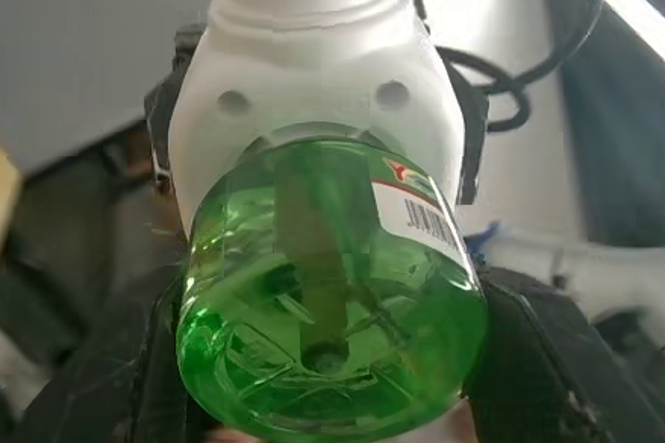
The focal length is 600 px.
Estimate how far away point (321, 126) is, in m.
0.10
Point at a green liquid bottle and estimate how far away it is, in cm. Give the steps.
Position in the image: (330, 323)
Endpoints: (189, 274), (486, 316)
Apparent size = sqrt((486 - 189)^2 + (316 - 274)^2) = 300 px
Actual size: about 3.9 cm
Distance from the camera = focal length * actual size / apparent size = 600 * 3.9 / 300 = 7.8 cm
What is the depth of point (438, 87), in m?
0.10
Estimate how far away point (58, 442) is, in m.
0.06
